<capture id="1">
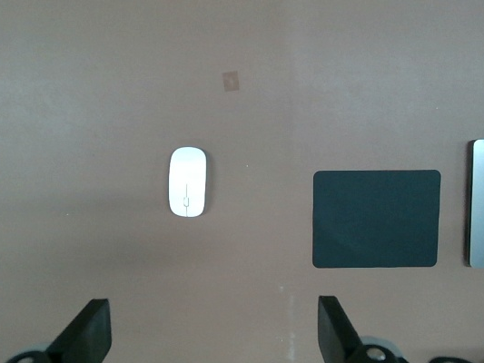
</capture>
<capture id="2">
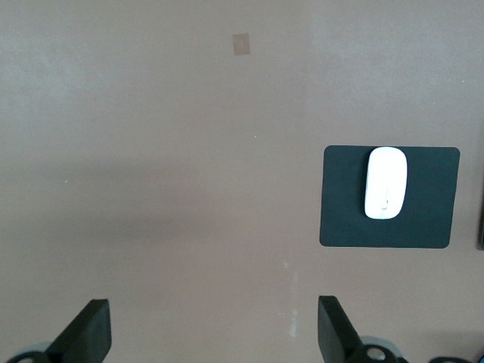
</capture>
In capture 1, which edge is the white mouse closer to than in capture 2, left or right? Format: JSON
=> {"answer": "left"}
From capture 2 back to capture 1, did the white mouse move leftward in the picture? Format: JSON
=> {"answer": "yes"}
